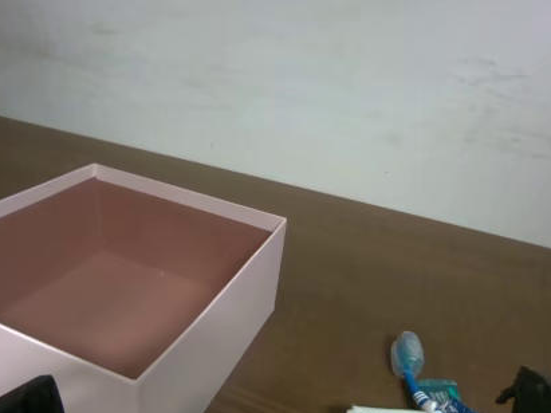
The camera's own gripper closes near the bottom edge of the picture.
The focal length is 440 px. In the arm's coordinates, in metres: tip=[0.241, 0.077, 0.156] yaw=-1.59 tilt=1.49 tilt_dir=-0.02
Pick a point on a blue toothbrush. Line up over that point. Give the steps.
Blue toothbrush: pixel (406, 353)
Spot straight below the gripper: below the image
Gap right in the image ≈ 0.120 m
Gap up in the image ≈ 0.182 m
Image right, in the arm's axes = (cos(yaw), sin(yaw)) = (cos(-1.59), sin(-1.59)) = (-0.019, -1.000)
Image up, in the arm's axes = (-sin(yaw), cos(yaw)) = (1.000, -0.019)
Move = gap right · image right + gap up · image up = 0.120 · (-0.019, -1.000) + 0.182 · (1.000, -0.019) = (0.180, -0.123) m
Target = tip + move = (0.241, 0.077) + (0.180, -0.123) = (0.421, -0.046) m
Distance to move = √(0.180² + (-0.123)²) = 0.218 m
Lined up already (within 0.02 m)? 0.218 ≥ 0.02, so no
